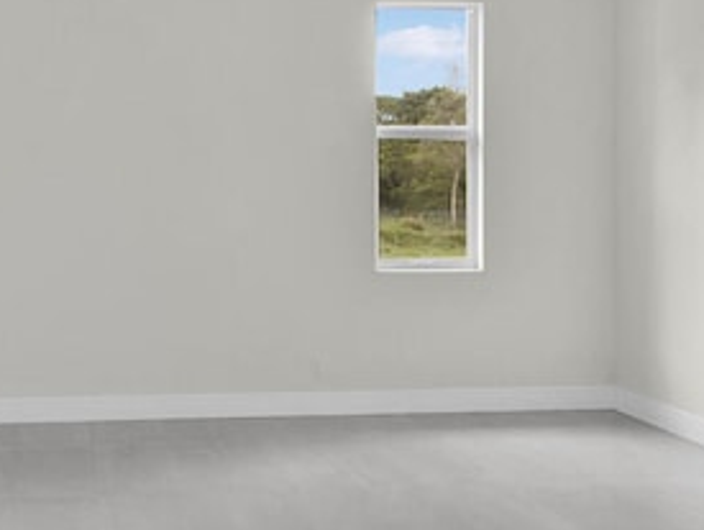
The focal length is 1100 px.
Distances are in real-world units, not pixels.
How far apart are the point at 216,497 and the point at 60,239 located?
2.05 metres

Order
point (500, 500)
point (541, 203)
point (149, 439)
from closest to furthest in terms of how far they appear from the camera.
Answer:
point (500, 500), point (149, 439), point (541, 203)

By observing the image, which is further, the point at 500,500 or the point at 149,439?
the point at 149,439

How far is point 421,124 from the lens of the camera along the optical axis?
6.75 m

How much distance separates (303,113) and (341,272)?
0.95 metres

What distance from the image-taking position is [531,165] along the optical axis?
6790 mm

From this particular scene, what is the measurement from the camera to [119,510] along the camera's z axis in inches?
174

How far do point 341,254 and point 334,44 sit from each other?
3.99ft

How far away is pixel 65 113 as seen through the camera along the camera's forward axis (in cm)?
601

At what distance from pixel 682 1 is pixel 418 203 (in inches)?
69.8

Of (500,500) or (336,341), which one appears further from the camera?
(336,341)

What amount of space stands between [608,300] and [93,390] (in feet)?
10.2

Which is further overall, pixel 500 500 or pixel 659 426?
pixel 659 426

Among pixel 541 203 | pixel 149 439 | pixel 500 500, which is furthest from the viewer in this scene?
pixel 541 203

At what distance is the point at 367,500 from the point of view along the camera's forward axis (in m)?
4.75

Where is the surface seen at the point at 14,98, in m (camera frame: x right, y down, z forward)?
(-1.87, -0.93, 5.93)

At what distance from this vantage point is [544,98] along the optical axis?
6798 mm

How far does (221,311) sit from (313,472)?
142cm

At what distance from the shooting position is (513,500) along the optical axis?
190 inches

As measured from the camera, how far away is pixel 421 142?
6.75 m

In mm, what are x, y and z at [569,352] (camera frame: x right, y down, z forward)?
(1266, 516, 6887)

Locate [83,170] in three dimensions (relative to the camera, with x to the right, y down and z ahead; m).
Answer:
(-1.51, -0.53, 6.05)

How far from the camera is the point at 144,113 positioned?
6142mm
